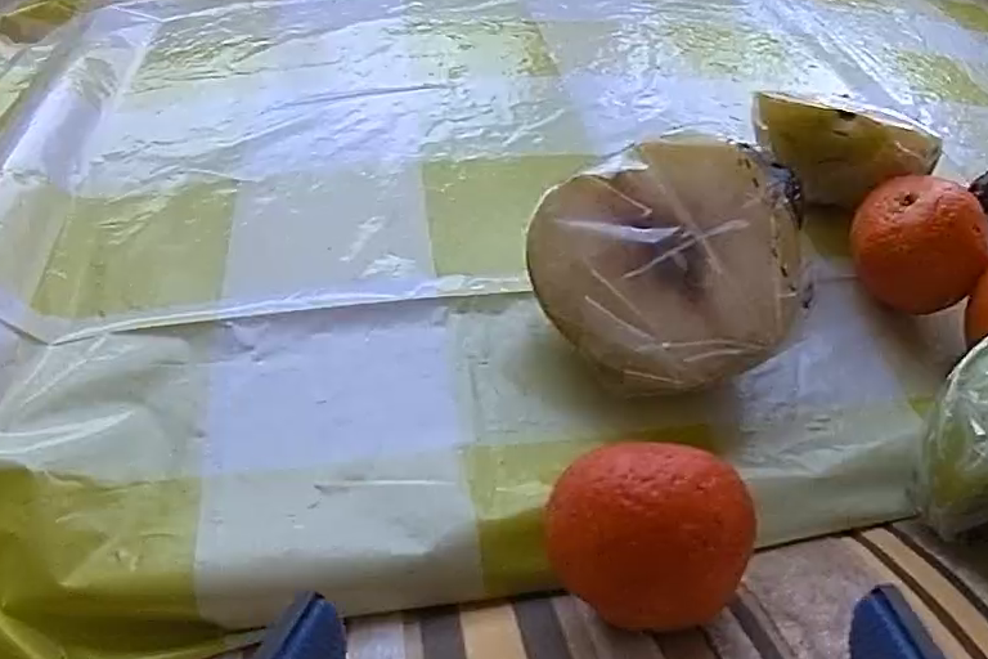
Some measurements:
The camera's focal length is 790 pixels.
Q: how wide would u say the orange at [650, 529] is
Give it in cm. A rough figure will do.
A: About 4 cm.
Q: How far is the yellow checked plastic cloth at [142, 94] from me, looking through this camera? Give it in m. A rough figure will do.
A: About 0.25 m.
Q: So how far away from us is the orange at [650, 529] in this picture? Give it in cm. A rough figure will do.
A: About 13 cm.
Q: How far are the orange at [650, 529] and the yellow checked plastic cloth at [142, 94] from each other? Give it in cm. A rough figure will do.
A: About 26 cm.
